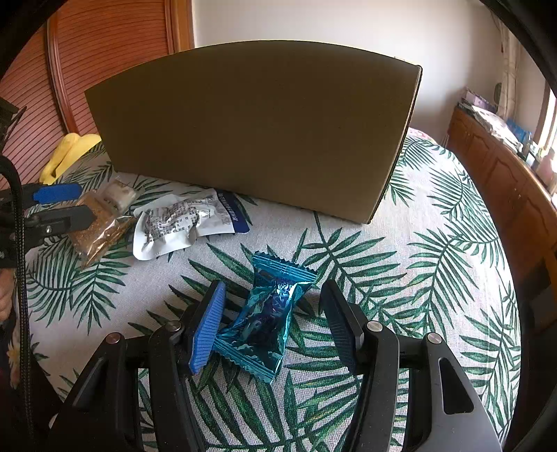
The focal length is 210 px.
Along the camera's viewing axis, the spot at pixel column 181, row 323 is 3.0 inches out.
Straight-line distance, the spot at pixel column 181, row 323 to the spot at pixel column 305, row 321: 2.7 inches.
The spot at pixel column 258, row 161 and the spot at pixel column 448, row 145 are 84.7 inches apart.
Ranking the spot at pixel column 300, row 84 and the spot at pixel column 448, row 145 by depth, the farther comes out as the spot at pixel column 448, row 145.
From the lens, the spot at pixel column 258, row 161 is about 5.7 inches away.
Looking through the camera, the spot at pixel column 213, row 210 is about 6.0 inches away.
The camera depth at the spot at pixel column 288, row 239 is 5.9 inches.
As the crow flies, the spot at pixel column 288, row 239 to the spot at pixel column 300, row 84 is 4.0 inches.
